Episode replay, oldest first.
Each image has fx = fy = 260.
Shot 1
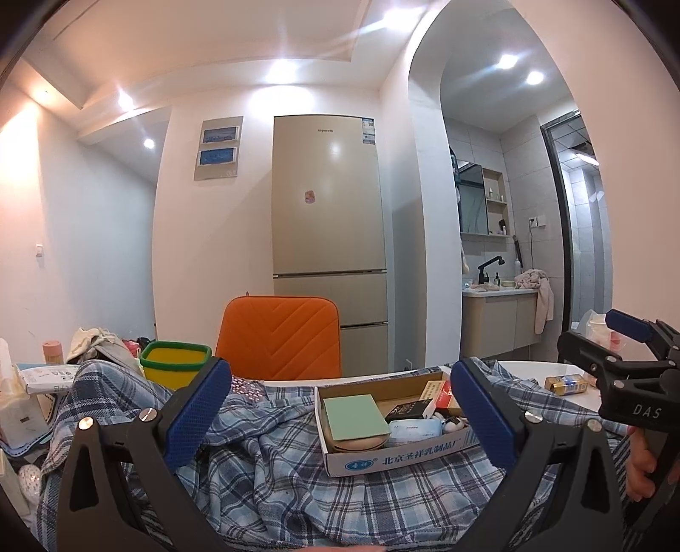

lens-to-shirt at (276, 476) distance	21.9 cm
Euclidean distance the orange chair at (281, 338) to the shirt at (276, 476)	42.6 cm
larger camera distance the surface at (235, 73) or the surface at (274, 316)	The surface at (235, 73)
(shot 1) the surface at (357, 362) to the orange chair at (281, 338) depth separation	56.8 cm
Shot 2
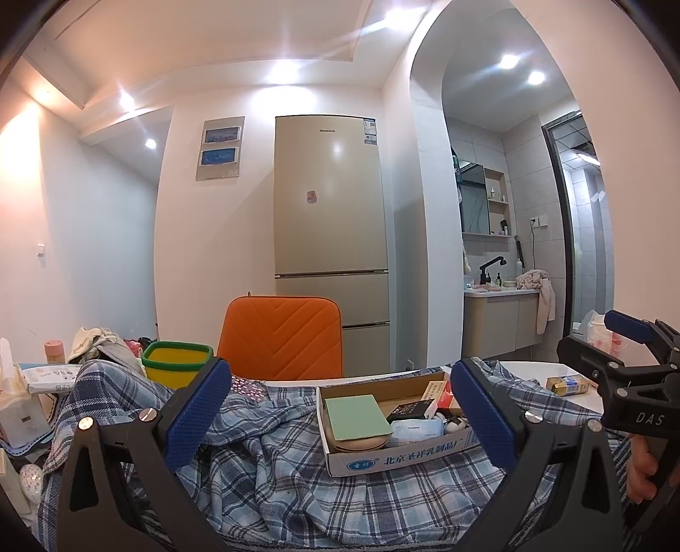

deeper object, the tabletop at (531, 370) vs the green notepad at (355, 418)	The tabletop
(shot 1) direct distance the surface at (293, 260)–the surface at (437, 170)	95.9 cm
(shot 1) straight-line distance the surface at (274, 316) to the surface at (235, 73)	189.5 cm
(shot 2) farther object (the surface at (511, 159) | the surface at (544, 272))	The surface at (511, 159)
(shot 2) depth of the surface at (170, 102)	142.7 cm
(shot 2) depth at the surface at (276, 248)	112.8 cm
